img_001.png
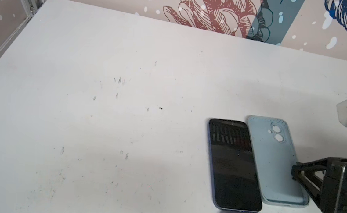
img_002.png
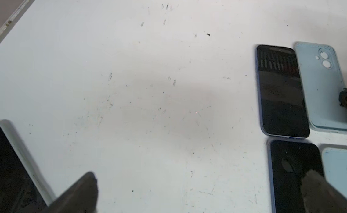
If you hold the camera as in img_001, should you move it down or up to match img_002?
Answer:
down
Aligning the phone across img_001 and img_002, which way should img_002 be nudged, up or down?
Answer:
down
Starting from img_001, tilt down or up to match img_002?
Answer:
down
